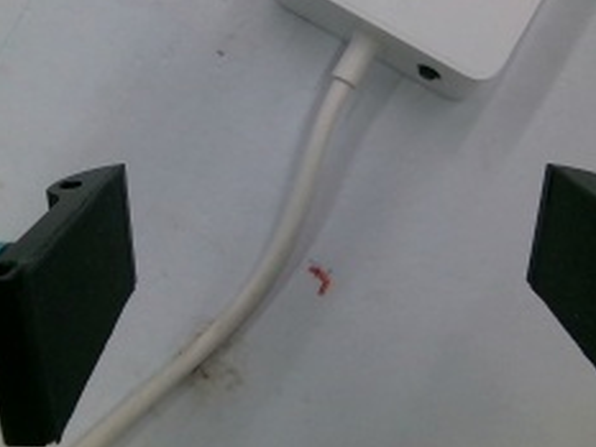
| measured depth of point (451, 386) | 21.0 cm. |
| est. distance point (525, 340) to point (494, 292) | 2.1 cm. |
| distance from camera to point (31, 16) | 20.9 cm. |
| farther of point (377, 19) and point (152, 54) | Point (152, 54). |
| point (525, 340) depth | 21.0 cm. |
| camera-to-point (494, 292) distance | 20.9 cm. |
